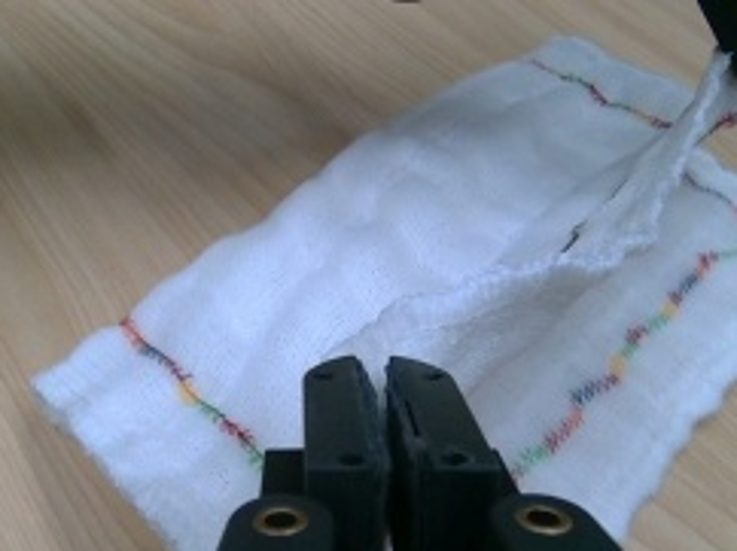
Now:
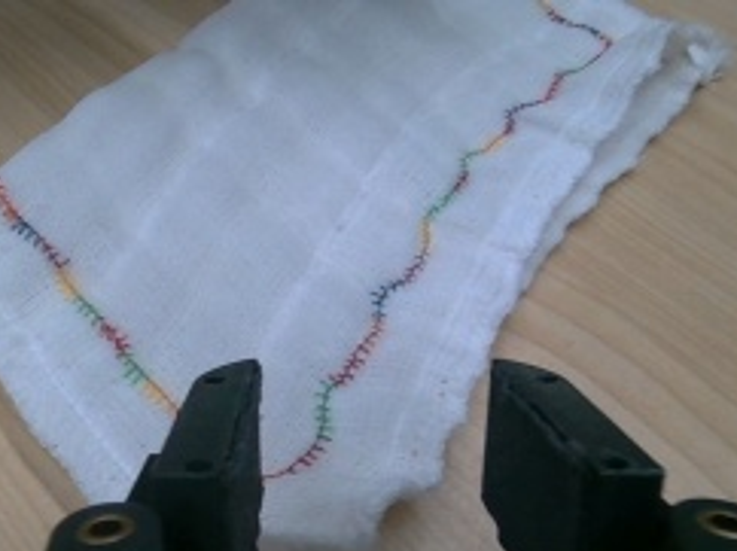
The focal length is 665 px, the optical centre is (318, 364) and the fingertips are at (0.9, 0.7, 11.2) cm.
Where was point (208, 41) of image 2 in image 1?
[331, 176]
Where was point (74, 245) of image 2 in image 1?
[197, 359]
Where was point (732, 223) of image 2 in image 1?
out of view
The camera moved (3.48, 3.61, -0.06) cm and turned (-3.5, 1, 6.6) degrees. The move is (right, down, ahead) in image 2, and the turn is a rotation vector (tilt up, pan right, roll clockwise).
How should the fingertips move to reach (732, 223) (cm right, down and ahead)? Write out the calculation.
In image 1: out of view, so can't triangulate
Depth ~ 21.6 cm
Right of the camera ~ 13.6 cm
Down from the camera ~ -4.6 cm
Offset = (right, down, depth) - fingertips = (13.6, -4.6, 21.6) - (0.9, 0.7, 11.2) = (12.7, -5.3, 10.4) cm
Between the fingers? no
